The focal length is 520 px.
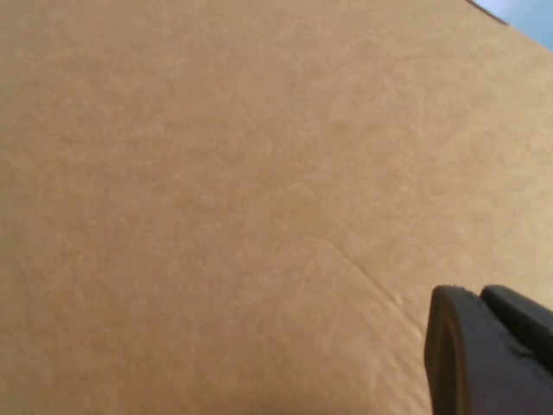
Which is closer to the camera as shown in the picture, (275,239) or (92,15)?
(275,239)

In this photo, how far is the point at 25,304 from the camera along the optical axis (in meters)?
0.14

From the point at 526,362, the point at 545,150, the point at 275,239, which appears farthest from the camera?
the point at 545,150

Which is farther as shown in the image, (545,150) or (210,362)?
(545,150)

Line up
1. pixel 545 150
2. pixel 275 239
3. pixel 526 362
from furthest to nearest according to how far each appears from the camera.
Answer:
pixel 545 150
pixel 275 239
pixel 526 362

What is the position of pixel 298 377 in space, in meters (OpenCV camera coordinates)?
(0.007, 0.043, 0.140)

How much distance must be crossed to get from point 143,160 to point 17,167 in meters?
0.04

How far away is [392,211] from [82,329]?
4.11 inches

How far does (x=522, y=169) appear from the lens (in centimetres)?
19.9

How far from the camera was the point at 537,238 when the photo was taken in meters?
0.18

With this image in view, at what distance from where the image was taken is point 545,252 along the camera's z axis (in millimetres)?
177

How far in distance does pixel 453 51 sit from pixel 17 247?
0.20 meters

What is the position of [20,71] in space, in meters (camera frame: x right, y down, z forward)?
(-0.093, -0.053, 0.196)

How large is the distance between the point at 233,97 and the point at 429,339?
0.404ft

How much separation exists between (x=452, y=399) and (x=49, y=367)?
0.316 ft

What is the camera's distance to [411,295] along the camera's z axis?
0.524ft

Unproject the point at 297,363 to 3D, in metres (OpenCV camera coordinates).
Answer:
(0.007, 0.040, 0.142)

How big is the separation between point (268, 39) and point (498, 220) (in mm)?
120

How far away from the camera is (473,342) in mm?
88

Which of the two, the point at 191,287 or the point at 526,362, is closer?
the point at 526,362

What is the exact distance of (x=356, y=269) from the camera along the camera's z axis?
16.3 cm

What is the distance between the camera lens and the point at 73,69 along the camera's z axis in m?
0.20

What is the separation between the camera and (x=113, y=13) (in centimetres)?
22.5
